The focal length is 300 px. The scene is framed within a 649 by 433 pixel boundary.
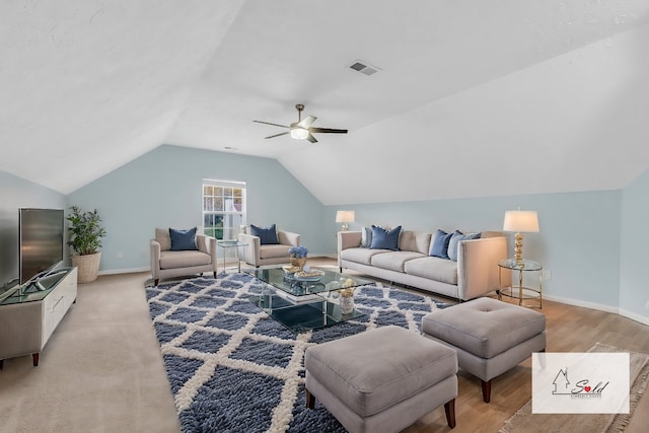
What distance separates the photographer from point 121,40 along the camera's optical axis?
5.12 feet

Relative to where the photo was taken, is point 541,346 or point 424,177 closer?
point 541,346

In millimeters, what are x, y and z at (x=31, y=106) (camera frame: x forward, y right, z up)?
(1678, -1654, 619)

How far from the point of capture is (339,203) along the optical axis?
291 inches

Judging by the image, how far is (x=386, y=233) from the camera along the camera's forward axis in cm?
520

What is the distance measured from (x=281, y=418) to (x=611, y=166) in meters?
3.96

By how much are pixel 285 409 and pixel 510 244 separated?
3.79 m

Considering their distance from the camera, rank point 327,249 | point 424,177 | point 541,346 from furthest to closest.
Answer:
point 327,249, point 424,177, point 541,346

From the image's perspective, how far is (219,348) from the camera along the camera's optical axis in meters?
2.43

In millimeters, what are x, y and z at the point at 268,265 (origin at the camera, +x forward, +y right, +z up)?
(5551, -1053, -911)

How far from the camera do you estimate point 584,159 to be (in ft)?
10.6

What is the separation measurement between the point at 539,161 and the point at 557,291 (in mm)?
1647

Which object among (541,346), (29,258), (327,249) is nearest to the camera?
(541,346)

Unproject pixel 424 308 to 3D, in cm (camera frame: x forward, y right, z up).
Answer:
(338, 114, -105)

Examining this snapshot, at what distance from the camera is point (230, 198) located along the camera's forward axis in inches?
266

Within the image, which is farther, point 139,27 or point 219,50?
point 219,50

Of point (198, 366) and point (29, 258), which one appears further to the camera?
point (29, 258)

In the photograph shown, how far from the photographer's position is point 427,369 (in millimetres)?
1463

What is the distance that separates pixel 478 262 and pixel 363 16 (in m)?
2.95

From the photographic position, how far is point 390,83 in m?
3.14

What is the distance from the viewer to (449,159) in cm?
427

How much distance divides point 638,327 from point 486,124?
2510mm

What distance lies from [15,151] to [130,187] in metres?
3.53
